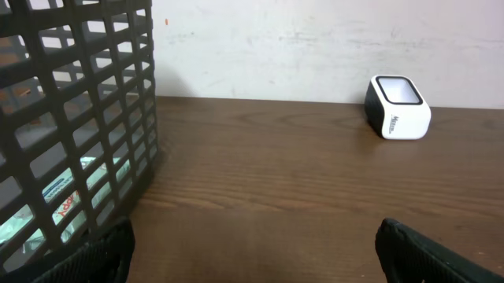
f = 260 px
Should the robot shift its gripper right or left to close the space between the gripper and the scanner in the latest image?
right

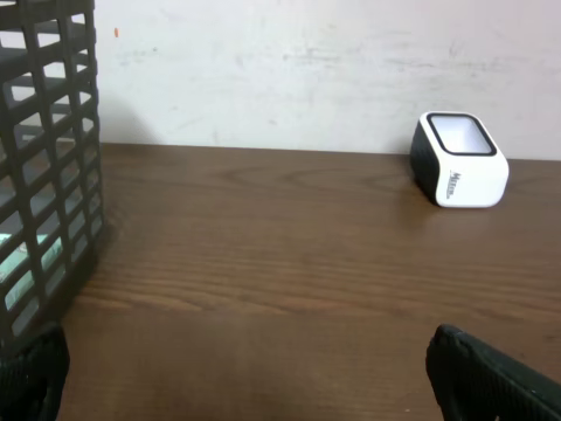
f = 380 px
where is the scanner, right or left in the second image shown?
right

